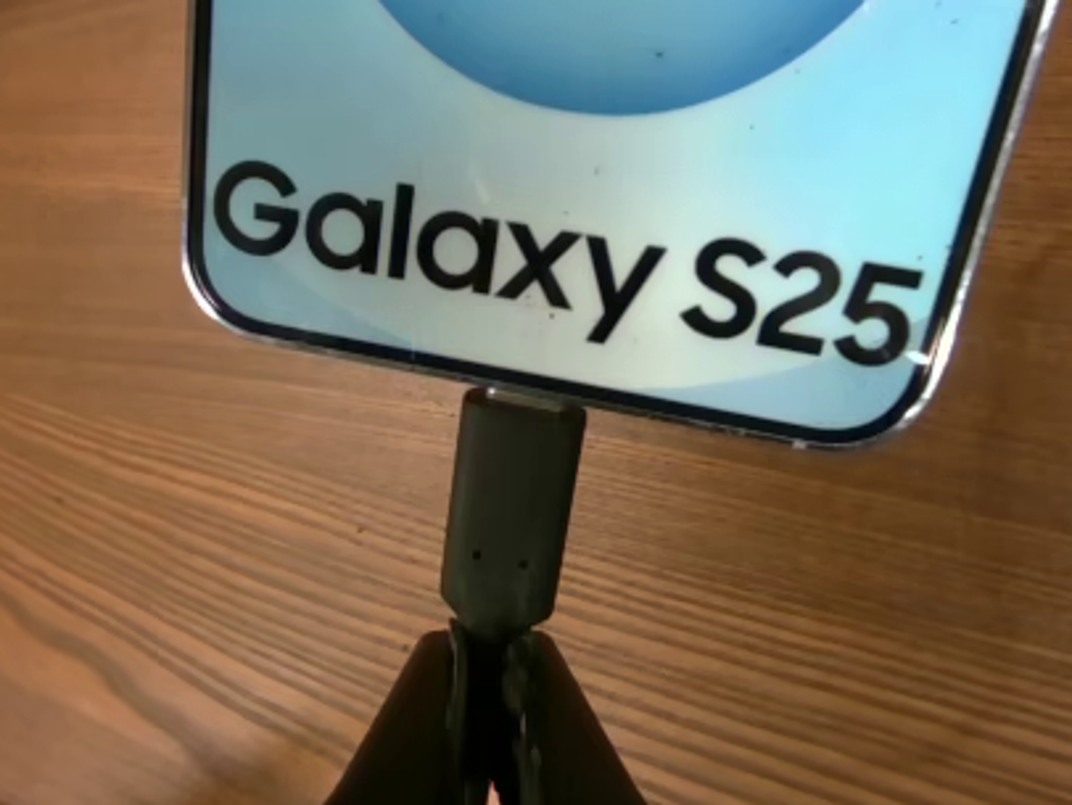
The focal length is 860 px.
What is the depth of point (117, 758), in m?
0.421
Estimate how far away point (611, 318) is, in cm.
7.4
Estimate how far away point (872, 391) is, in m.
0.072
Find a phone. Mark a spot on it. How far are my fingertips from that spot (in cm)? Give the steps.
Where the fingertips would meet: pixel (486, 670), depth ≈ 9.5 cm
Phone: pixel (605, 117), depth ≈ 7.1 cm
Ahead = object depth - fingertip depth = 7.1 - 9.5 = -2.4 cm
Right of the fingertips ≈ 1.0 cm
Down from the fingertips ≈ -5.5 cm
Total distance = √(ahead² + right² + down²) = √((-2.4)² + 1.0² + (-5.5)²) = 6.1 cm
